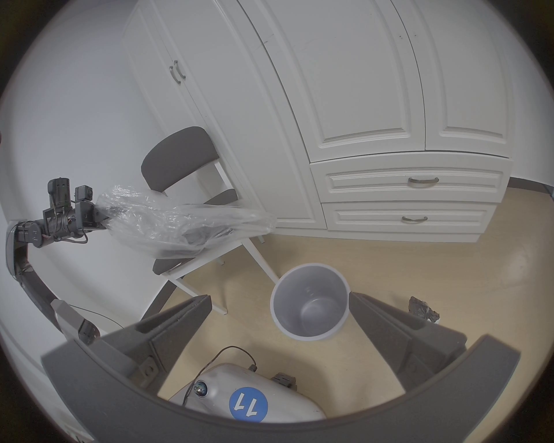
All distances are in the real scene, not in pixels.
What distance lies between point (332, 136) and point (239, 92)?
367mm

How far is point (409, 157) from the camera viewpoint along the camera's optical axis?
1.128ft

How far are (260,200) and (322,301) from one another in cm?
58.2

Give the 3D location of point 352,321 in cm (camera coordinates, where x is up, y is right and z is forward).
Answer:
(-37.4, 28.4, 46.4)

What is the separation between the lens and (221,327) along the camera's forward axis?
63.4 cm

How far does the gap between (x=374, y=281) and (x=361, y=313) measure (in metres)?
0.62

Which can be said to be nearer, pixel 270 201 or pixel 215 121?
pixel 215 121

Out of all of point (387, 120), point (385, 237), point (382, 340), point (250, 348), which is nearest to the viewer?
point (382, 340)

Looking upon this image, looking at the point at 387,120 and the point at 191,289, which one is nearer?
the point at 387,120

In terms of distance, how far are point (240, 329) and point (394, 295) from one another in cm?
68.0

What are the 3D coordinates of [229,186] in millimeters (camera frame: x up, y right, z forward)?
(179, -240, 731)

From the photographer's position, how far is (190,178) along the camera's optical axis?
3.043 feet

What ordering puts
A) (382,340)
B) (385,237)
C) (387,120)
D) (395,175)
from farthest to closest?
(385,237) > (395,175) > (387,120) > (382,340)

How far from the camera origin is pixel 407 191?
42.0 cm

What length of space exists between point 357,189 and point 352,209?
0.11 metres

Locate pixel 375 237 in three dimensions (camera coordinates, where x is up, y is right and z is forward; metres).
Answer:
(-0.075, 0.486, 0.655)

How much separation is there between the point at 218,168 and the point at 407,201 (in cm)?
83.1

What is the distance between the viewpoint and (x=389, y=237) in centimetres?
61.3

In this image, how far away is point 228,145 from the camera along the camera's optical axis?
0.62m

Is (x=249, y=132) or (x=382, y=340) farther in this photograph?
(x=249, y=132)

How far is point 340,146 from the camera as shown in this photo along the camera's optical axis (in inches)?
17.48

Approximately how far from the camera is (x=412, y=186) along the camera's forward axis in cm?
39.8

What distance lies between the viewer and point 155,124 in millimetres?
669
